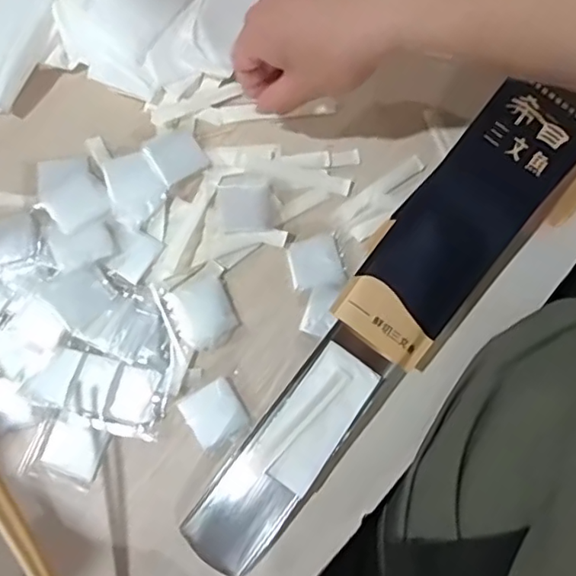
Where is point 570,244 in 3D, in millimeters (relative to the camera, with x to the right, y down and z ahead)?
(222, -34, 459)

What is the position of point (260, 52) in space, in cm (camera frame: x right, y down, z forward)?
(-1.8, -15.4, 38.2)

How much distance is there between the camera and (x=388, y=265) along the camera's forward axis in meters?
0.41

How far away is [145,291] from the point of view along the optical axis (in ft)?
1.42

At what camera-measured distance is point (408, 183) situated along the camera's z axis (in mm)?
465

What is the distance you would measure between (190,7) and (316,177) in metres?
0.16

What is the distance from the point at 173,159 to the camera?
1.494 feet

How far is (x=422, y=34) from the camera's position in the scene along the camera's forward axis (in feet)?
1.11

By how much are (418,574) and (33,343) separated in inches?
11.69

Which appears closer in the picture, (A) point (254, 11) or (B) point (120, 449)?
(A) point (254, 11)

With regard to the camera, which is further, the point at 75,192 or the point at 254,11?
the point at 75,192

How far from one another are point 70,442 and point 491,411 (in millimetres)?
287

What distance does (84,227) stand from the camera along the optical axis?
1.434 ft

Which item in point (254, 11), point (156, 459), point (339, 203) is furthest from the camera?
point (339, 203)

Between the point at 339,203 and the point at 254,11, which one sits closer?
the point at 254,11

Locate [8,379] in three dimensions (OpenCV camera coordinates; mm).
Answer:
(-197, 64, 412)

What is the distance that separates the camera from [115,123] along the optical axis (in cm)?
46.2

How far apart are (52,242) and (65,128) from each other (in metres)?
0.10

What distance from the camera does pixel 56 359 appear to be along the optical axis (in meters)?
0.41

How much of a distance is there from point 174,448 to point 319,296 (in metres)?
0.15

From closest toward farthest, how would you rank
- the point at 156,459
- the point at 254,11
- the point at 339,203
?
the point at 254,11 → the point at 156,459 → the point at 339,203

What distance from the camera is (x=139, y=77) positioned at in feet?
1.46

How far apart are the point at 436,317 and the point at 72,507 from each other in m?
0.29
